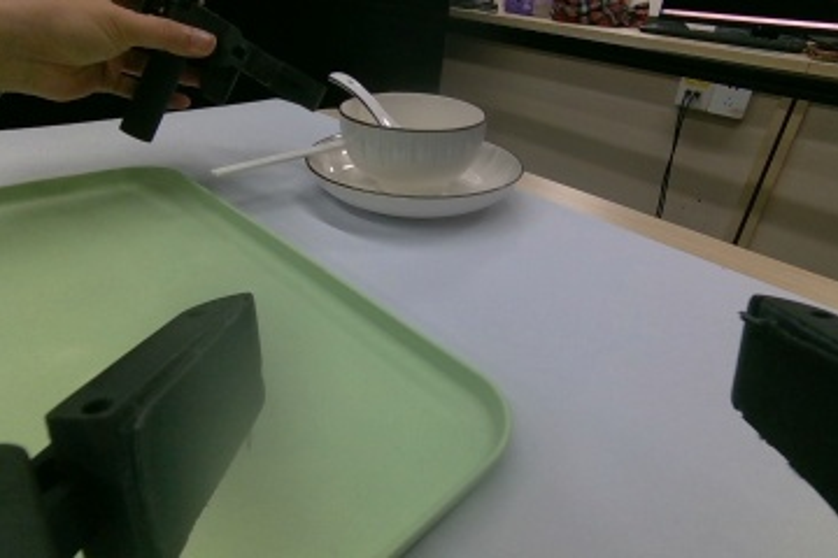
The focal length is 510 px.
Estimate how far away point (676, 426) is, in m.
0.229
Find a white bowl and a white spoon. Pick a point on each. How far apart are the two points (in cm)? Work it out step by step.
White bowl: pixel (415, 156), depth ~ 36.1 cm
White spoon: pixel (320, 147), depth ~ 42.6 cm
Difference in the image plane ~ 8.8 cm
Depth difference = 42.6 - 36.1 = 6.5 cm
Straight-line distance = sqrt(difference in the image plane**2 + depth difference**2) = sqrt(8.8**2 + 6.5**2) = 10.9 cm
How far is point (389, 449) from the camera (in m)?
0.201
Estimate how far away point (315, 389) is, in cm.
22.6
